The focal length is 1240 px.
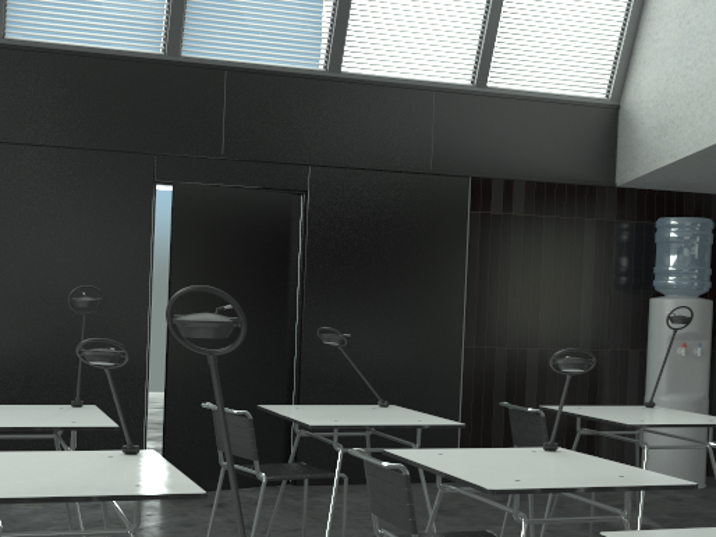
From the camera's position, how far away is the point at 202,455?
7.24 m

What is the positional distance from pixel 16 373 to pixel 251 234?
157 centimetres

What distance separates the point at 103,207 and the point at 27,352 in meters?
0.94

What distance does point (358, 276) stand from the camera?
7.71 metres

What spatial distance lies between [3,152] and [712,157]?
4.21m

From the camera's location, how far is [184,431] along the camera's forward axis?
716 cm

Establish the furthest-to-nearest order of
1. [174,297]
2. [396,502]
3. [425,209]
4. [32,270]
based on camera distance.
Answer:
[425,209] → [32,270] → [396,502] → [174,297]

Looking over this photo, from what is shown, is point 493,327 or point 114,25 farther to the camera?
point 493,327

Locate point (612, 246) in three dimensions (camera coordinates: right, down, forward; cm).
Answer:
(171, -14, 828)

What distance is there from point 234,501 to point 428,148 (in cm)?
566

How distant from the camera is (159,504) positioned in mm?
6814

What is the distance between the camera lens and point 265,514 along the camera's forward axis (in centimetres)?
660

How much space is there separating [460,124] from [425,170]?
389 mm

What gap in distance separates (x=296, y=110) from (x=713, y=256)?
3.14 meters

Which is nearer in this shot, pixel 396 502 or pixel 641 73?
pixel 396 502

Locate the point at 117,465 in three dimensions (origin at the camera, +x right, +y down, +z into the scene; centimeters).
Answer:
(-72, 59, 372)

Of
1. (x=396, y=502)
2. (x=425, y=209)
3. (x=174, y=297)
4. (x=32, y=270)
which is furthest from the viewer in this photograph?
(x=425, y=209)

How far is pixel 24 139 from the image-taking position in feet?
23.2

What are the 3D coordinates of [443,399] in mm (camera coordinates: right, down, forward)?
(551, 847, 7897)

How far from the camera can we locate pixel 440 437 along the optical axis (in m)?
7.89

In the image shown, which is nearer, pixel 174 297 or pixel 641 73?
pixel 174 297

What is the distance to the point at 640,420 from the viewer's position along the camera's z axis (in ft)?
18.6

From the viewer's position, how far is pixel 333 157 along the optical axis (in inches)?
301
